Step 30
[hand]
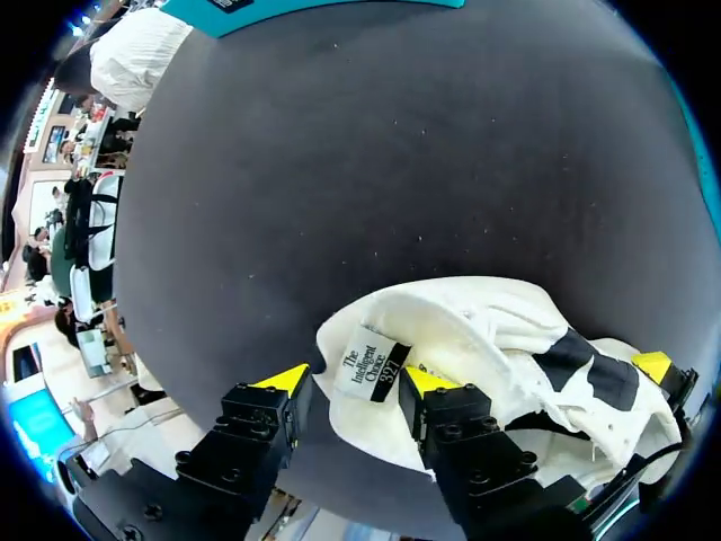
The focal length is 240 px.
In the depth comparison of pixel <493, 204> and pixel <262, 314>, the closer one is pixel <493, 204>.
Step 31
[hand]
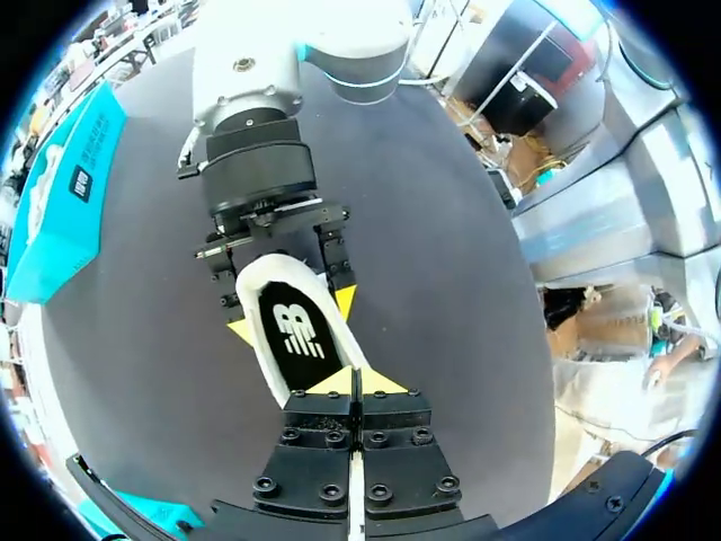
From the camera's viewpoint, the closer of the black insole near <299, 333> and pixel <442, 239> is the black insole near <299, 333>.
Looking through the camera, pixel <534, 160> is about 1512 mm away.
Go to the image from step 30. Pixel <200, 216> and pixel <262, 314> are 126 mm apart.
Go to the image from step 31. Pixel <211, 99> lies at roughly 109 mm from the camera.
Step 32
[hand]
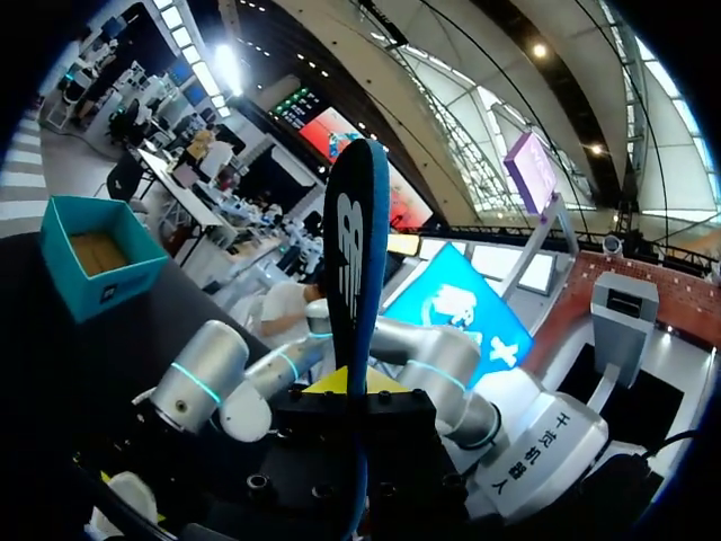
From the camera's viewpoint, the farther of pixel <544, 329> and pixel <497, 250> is pixel <497, 250>.
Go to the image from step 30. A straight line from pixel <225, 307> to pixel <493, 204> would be 241 mm long.
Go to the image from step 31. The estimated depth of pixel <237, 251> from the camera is 244 mm.
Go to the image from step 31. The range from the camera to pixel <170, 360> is 205 mm.
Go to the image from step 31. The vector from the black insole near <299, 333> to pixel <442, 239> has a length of 208 mm.
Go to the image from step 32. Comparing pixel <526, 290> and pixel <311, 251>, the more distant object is pixel <311, 251>.
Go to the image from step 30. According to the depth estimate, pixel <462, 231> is 137 mm from the camera.
